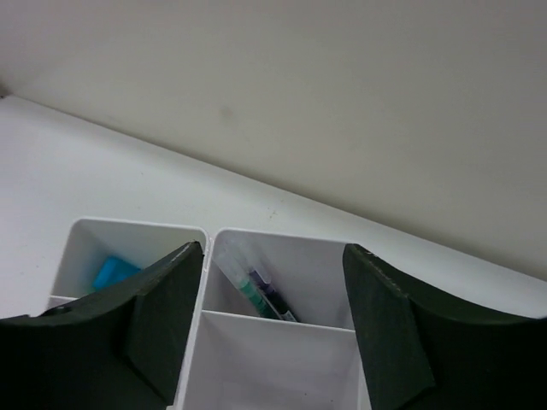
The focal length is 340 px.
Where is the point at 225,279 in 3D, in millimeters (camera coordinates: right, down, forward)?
(-30, 50, 223)

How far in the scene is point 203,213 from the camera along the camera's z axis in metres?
0.407

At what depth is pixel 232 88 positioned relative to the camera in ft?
1.199

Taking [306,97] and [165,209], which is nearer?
[306,97]

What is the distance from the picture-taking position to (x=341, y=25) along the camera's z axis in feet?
0.875

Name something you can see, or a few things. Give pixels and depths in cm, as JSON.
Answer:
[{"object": "highlighter", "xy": [255, 290], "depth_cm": 22.7}]

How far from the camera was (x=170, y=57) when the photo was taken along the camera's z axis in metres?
0.377

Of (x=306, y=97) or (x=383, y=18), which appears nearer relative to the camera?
(x=383, y=18)

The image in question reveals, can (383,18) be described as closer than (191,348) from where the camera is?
No

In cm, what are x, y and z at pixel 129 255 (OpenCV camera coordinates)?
(-10.2, 3.8, 24.3)

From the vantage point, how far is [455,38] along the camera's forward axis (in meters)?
0.236

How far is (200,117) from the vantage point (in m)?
0.422

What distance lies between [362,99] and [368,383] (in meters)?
0.252

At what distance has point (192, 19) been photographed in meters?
0.329

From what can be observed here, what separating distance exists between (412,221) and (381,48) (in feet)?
0.632

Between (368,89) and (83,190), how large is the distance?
37.3 centimetres

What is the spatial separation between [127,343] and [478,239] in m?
0.366

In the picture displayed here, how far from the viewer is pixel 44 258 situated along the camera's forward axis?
14.36 inches
